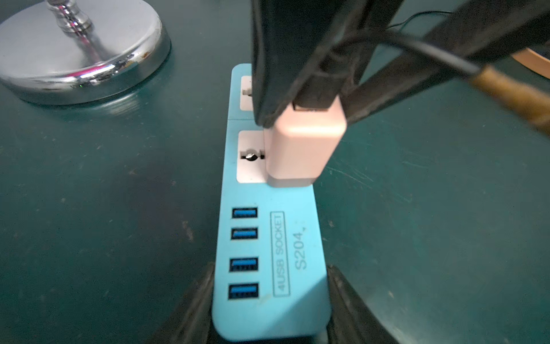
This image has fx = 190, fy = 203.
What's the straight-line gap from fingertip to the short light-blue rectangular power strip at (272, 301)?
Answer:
about 0.020 meters
